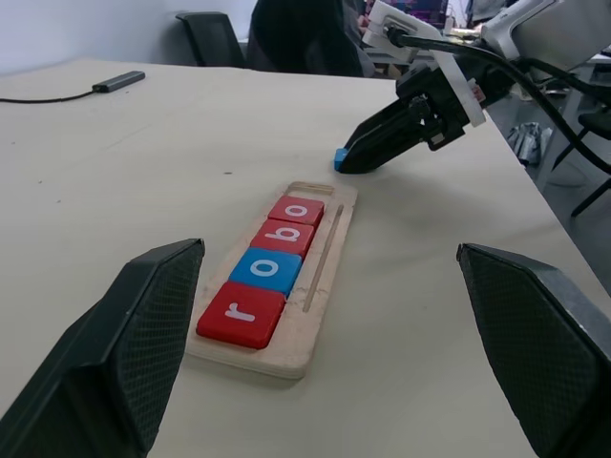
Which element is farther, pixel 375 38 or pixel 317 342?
pixel 375 38

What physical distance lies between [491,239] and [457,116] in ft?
0.320

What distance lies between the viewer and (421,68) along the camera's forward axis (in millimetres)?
287

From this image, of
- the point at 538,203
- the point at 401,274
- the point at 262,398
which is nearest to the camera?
the point at 262,398

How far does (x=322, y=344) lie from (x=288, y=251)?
60 millimetres

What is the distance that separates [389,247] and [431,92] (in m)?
0.127

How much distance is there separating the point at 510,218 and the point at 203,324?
0.801 feet

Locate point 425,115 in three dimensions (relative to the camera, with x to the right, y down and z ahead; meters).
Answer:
(0.093, -0.090, 0.292)

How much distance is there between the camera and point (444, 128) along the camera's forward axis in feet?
0.966

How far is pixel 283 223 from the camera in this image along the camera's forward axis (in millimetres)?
250

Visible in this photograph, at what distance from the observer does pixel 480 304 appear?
0.091 meters

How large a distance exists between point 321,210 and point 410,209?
0.256 feet

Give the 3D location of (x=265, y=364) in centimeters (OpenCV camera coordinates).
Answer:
(-1.8, 6.0, 16.6)

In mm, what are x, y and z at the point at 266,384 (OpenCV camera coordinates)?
(-17, 68, 165)

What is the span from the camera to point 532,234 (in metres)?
0.275

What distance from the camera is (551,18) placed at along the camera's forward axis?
0.802ft

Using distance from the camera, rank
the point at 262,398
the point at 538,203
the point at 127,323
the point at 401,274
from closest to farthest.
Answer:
1. the point at 127,323
2. the point at 262,398
3. the point at 401,274
4. the point at 538,203

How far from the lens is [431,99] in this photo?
289 millimetres

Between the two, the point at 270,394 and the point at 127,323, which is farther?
the point at 270,394

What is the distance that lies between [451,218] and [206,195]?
196mm

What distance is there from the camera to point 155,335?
7.0 cm

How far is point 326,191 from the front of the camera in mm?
301

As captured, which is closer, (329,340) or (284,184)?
(329,340)
